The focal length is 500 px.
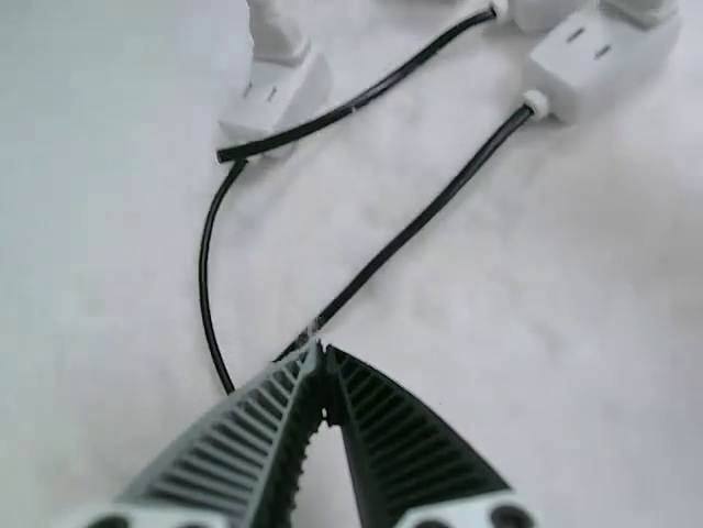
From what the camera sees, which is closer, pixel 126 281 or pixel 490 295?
pixel 490 295

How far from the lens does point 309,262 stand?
16.6cm

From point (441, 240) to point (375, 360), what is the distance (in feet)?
0.140

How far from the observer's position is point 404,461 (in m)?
0.094

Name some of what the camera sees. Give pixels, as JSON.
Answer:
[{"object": "black cable", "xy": [417, 220]}, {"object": "white socket", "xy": [599, 56]}]

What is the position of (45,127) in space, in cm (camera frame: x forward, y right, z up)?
(21.2, -12.5, 5.5)

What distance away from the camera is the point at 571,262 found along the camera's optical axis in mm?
147

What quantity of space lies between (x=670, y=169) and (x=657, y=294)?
0.127 feet

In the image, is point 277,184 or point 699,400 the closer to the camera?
point 699,400

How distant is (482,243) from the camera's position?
0.155m

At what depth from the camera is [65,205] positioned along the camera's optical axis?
197 mm

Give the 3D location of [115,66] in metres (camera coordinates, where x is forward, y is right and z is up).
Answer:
(0.213, -0.095, 0.081)

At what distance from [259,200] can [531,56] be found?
10.1 centimetres

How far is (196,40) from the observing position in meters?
0.207

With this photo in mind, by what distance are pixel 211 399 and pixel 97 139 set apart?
0.118 m

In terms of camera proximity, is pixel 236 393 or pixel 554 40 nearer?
pixel 236 393

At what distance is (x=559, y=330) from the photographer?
142 millimetres

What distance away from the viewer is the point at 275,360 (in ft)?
0.514
